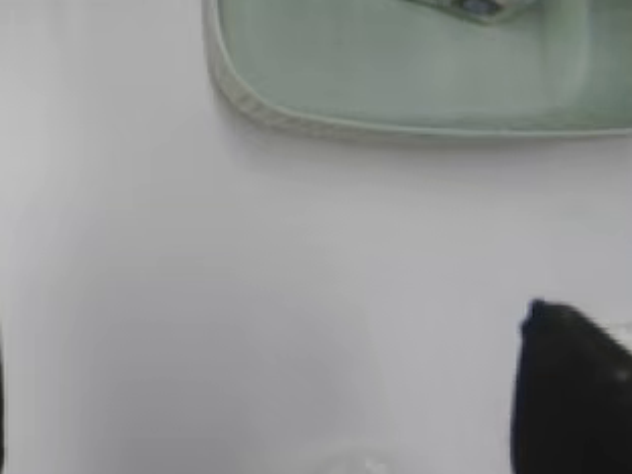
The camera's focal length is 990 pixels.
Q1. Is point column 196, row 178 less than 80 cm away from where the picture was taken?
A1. yes

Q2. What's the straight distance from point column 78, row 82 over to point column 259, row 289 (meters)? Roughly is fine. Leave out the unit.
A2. 0.12

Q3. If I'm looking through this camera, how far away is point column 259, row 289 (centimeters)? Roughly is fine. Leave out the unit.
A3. 44

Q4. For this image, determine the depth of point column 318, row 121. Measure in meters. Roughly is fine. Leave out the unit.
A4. 0.38

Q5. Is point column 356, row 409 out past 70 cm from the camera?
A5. no

